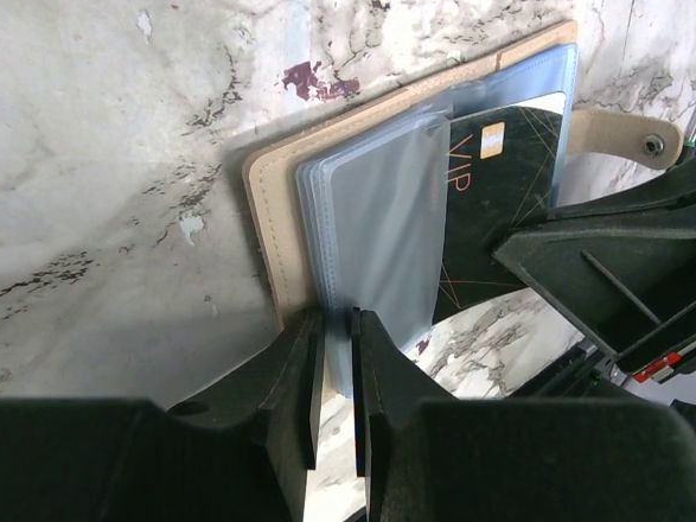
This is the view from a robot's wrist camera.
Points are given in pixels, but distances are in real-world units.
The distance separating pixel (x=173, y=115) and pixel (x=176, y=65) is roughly 1.0cm.
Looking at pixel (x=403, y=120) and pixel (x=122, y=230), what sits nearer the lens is pixel (x=122, y=230).
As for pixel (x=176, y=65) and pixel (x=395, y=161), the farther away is pixel (x=395, y=161).
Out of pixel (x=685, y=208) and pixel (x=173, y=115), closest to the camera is pixel (x=173, y=115).
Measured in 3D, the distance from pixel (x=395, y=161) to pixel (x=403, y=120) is 1.4cm.
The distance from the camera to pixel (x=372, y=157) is 12.9cm.
